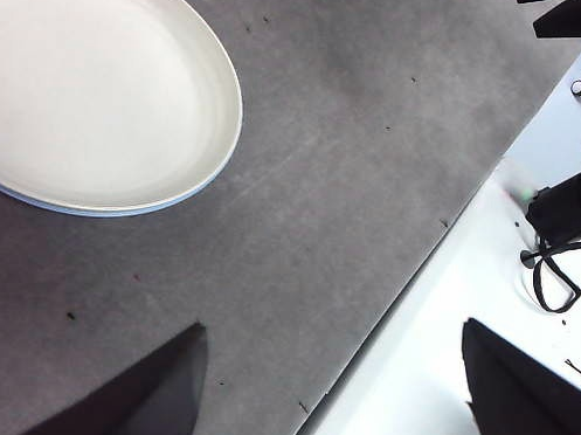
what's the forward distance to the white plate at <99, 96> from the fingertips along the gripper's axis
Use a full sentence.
In the pointing direction, the distance still to close between the jaws and the white plate at <99, 96> is 10.4 in.
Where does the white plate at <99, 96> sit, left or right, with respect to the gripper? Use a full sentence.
To grasp the white plate at <99, 96>, the jaws have to slide left.
